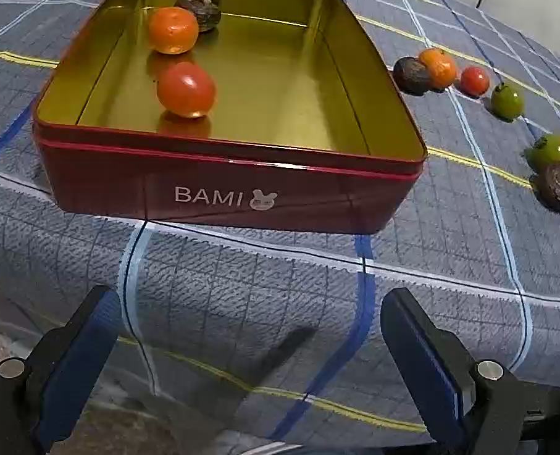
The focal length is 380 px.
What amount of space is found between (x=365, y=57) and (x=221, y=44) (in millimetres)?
120

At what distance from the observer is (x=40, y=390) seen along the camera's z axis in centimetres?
6.1

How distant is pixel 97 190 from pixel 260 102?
5.19 inches

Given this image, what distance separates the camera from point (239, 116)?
228 millimetres

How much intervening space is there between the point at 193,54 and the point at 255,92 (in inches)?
2.50

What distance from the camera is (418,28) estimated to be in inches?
16.48

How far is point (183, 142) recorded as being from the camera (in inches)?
5.29

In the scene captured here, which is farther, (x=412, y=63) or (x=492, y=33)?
(x=492, y=33)

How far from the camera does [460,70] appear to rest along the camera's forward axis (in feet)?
1.20

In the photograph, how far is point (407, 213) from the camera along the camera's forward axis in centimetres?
21.0

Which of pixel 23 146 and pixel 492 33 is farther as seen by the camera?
pixel 492 33

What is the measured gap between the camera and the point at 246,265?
167 mm

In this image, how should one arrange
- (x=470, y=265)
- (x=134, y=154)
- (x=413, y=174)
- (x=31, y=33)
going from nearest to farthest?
(x=134, y=154), (x=413, y=174), (x=470, y=265), (x=31, y=33)

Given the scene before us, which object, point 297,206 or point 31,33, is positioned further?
point 31,33

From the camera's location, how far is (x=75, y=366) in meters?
0.08

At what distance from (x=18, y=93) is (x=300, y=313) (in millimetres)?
223

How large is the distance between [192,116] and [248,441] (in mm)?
252

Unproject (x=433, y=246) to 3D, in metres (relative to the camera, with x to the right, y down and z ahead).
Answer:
(0.086, 0.012, 0.199)

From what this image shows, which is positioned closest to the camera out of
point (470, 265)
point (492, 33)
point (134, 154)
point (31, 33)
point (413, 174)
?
point (134, 154)

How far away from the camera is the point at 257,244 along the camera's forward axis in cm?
17.5

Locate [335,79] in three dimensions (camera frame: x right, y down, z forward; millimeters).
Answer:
(44, -113, 275)

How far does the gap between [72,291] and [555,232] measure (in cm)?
32.0

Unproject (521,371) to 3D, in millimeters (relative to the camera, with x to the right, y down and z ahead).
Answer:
(143, 88, 180)
